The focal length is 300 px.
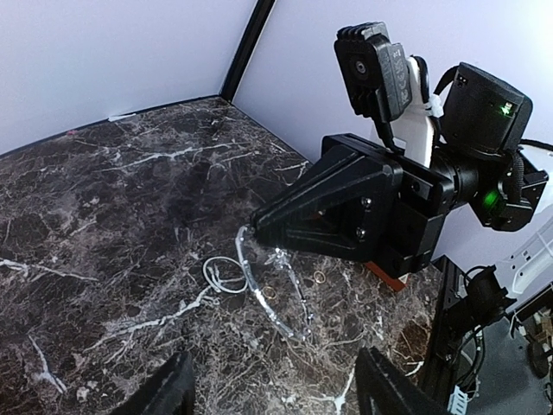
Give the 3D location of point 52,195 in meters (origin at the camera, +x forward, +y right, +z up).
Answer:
(0.340, -0.305, 0.018)

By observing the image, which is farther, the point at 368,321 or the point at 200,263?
the point at 368,321

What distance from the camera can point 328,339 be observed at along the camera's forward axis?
1.210 ft

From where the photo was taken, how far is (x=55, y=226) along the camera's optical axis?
0.314 m

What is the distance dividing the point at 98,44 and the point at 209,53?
0.301 meters

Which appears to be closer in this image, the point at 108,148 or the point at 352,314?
the point at 352,314

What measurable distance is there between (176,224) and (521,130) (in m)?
0.415

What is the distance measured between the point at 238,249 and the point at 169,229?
0.327 feet

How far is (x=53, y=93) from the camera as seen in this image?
1.248 ft

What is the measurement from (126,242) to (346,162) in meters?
0.298

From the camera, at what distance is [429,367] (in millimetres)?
387

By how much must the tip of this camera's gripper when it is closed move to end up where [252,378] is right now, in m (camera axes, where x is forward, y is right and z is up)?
(0.203, -0.021, -0.136)

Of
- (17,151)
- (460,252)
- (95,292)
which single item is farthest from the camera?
(460,252)

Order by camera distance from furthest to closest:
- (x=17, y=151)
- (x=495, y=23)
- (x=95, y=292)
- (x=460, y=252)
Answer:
(x=460, y=252) > (x=495, y=23) > (x=17, y=151) > (x=95, y=292)

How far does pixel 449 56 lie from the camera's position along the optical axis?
1.563 ft

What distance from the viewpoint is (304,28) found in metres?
0.621

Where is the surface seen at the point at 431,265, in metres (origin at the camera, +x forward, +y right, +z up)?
(0.591, 0.365, -0.128)

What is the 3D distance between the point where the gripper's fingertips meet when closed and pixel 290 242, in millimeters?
82

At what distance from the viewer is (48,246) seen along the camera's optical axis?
0.293 m

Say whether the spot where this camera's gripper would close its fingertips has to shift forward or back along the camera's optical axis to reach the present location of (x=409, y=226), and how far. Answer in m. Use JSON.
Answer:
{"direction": "forward", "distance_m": 0.072}

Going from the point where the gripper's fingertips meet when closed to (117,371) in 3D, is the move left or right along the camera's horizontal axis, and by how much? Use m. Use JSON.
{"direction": "left", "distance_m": 0.156}

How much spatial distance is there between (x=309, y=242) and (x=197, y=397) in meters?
0.112

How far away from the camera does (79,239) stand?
0.320 m

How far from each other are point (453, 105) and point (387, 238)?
0.114 metres

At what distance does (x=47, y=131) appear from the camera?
41.6 cm

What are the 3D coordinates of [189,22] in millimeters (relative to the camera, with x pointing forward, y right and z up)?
(520, -166, 386)

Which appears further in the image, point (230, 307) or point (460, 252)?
point (460, 252)
